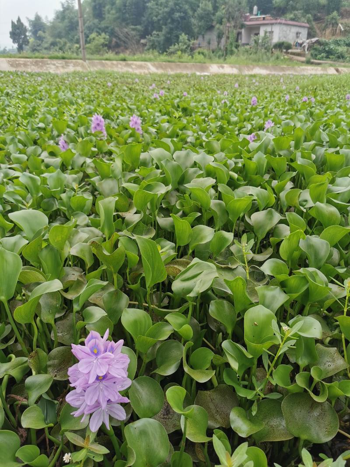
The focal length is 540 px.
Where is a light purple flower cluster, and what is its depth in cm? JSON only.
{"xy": [98, 380], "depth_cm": 77.4}
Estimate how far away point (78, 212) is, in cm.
80.2
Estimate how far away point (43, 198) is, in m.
0.807
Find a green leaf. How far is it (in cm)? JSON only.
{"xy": [309, 418], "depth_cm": 78.0}
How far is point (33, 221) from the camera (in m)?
0.793
